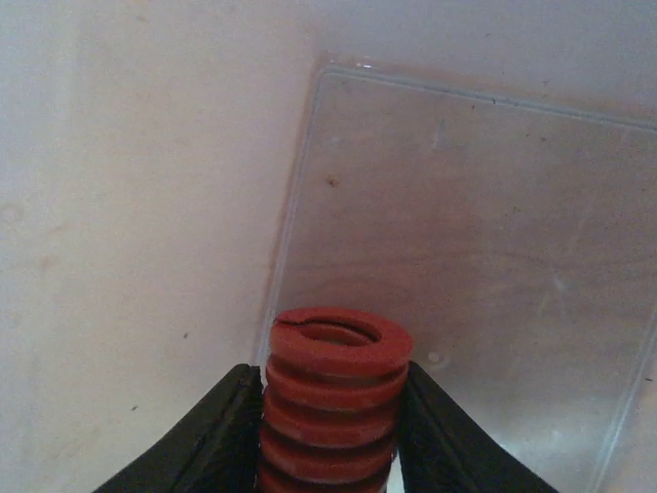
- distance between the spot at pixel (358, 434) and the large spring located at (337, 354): 1.5 cm
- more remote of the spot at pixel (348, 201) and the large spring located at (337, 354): The spot at pixel (348, 201)
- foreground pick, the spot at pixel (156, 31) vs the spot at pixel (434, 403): The spot at pixel (434, 403)
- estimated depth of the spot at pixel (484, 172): 8.9 cm
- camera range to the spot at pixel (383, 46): 9.1 cm
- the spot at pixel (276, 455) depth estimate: 7.4 cm
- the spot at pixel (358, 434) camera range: 7.3 cm
